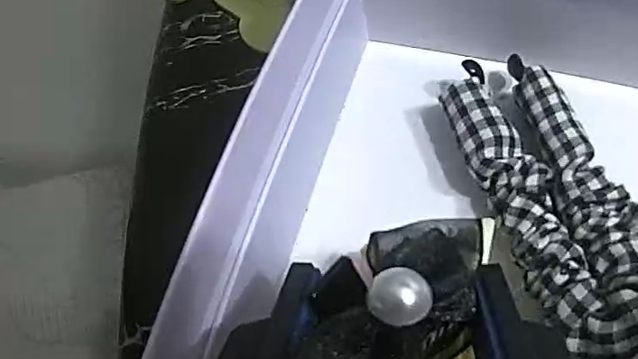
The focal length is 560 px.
the pearl width estimate: 12 millimeters
the pearl distance from viewpoint: 97 millimeters
